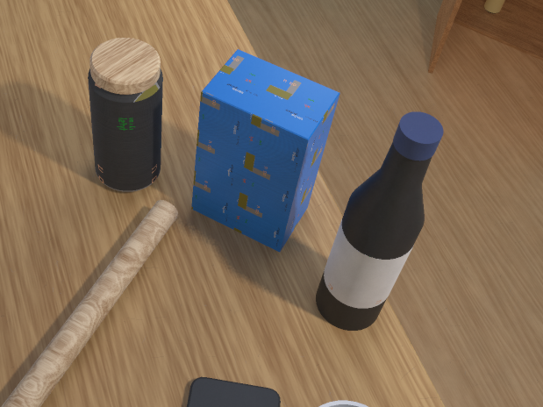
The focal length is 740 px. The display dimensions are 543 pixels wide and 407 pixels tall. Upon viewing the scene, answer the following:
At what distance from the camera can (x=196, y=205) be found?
0.72 metres

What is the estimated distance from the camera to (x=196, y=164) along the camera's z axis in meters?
0.68

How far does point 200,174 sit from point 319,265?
14.2 cm

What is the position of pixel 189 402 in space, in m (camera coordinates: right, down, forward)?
(-0.066, 0.161, 0.600)

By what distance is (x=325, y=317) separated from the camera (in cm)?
67.3

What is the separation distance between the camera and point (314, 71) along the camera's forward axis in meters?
2.17

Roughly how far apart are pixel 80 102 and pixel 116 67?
0.19 m

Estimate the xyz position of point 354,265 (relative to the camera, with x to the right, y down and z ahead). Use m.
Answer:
(0.066, 0.049, 0.598)

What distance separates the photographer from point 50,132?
76.9 cm

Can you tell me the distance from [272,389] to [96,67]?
309 mm

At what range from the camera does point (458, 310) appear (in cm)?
172.9

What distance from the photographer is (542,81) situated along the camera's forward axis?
228.0 centimetres

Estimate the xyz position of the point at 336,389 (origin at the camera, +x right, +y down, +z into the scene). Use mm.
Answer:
(55, 158, 634)

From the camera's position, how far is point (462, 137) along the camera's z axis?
208.5 cm

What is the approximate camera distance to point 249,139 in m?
0.62
